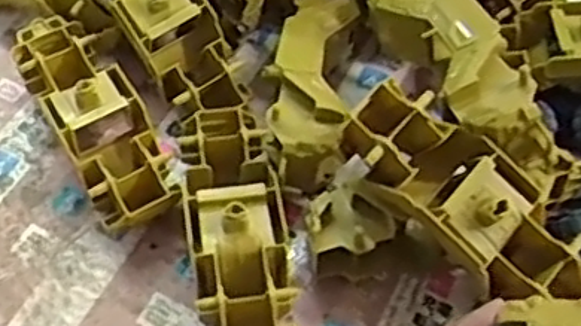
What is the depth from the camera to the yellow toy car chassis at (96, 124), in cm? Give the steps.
Opposite edges: (38, 18), (151, 220)
Physical size across the view ≈ 15.4 cm
Size in the image = √((151 − 38)² + (220 − 18)²) = 231 px
Focal length ≈ 870 px
Depth = focal length × physical size / size in the image = 870 × 15.4 / 231 = 58.0 cm
